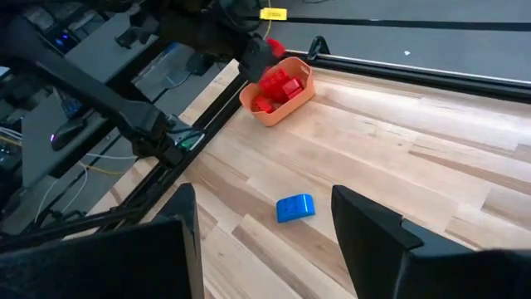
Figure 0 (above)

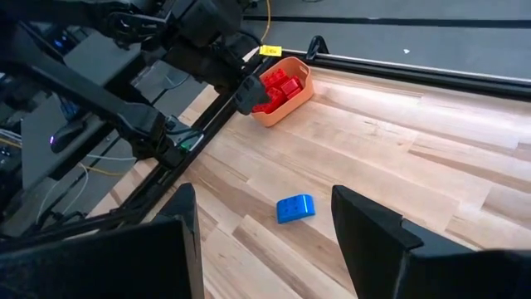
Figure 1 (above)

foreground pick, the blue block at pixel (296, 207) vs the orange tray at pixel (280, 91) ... The blue block
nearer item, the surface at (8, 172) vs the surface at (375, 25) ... The surface at (375, 25)
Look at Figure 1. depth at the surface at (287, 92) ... 0.557 m
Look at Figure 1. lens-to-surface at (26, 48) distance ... 0.417 m
